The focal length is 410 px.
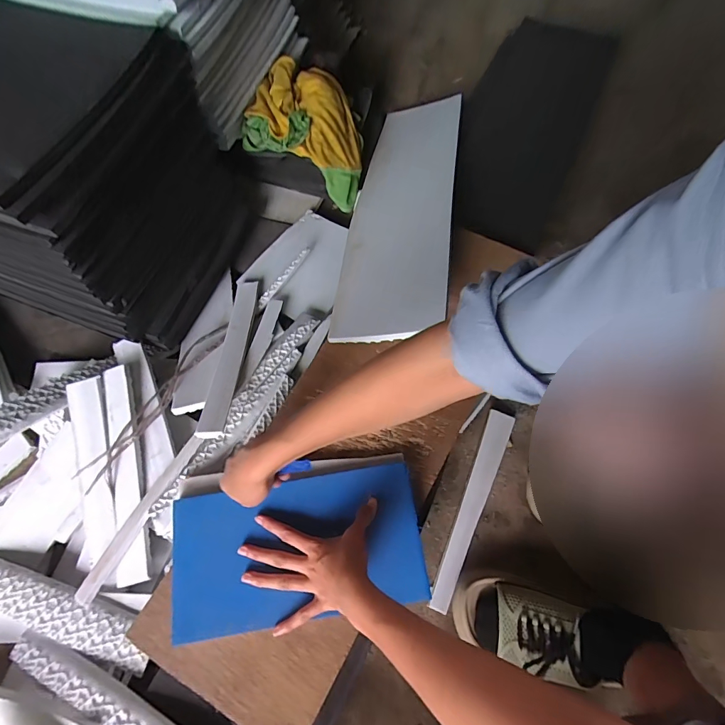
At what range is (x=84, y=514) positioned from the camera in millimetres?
540

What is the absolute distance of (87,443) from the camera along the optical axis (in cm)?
55.4

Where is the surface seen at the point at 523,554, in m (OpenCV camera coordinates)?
(0.223, 0.266, 0.565)

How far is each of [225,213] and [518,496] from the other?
25.42 inches

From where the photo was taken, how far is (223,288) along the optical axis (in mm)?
700

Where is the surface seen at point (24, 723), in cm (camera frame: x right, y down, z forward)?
(-36.9, 39.4, 44.6)

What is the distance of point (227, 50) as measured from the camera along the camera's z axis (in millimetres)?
602

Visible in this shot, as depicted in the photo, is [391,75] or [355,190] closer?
[355,190]

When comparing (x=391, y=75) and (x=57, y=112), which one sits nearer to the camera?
(x=57, y=112)

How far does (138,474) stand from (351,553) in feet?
1.019

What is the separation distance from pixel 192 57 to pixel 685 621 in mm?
957

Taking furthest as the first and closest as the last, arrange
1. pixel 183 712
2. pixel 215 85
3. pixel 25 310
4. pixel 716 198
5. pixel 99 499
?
pixel 25 310 > pixel 215 85 > pixel 99 499 > pixel 183 712 > pixel 716 198

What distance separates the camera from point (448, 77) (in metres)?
1.002

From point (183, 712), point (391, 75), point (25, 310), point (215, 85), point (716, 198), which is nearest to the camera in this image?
point (716, 198)

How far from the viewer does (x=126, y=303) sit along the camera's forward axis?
1.789 ft

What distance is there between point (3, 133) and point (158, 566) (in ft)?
1.743

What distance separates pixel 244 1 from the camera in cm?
60.4

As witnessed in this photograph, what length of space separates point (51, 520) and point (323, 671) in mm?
403

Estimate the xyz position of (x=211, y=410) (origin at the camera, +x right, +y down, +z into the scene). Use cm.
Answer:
(-19.9, 6.3, 53.7)

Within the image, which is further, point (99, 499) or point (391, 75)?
point (391, 75)

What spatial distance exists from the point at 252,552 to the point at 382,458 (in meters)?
0.184

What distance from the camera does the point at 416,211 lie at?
0.703 meters

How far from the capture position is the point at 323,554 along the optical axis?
0.430m
